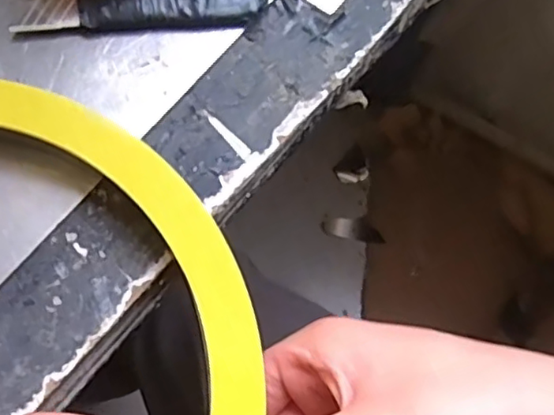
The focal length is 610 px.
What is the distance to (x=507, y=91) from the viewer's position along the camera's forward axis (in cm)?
103.2

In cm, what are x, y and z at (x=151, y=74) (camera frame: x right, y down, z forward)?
(-5.1, -5.3, 24.7)

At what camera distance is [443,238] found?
1.048 m

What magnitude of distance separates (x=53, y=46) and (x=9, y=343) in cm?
12.1

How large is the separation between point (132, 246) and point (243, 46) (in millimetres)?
96

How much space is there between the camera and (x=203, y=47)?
0.825ft

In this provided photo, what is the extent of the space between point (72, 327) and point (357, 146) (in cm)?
90.2

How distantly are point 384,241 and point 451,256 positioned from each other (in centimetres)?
10.8

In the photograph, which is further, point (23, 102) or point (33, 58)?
point (33, 58)

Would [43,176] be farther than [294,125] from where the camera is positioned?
No

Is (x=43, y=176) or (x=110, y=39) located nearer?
(x=43, y=176)

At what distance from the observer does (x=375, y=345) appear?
20.9 cm

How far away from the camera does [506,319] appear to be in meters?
1.046

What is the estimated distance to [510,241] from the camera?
105.7 centimetres

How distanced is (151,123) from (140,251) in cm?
5.2

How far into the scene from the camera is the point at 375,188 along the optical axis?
1064 mm

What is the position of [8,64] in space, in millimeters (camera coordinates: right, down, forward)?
(-109, -58, 238)

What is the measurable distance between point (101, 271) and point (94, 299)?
10mm

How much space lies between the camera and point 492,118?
3.552 ft

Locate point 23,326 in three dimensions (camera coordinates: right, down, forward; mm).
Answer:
(-91, 42, 206)

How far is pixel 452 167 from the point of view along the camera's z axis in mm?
1083
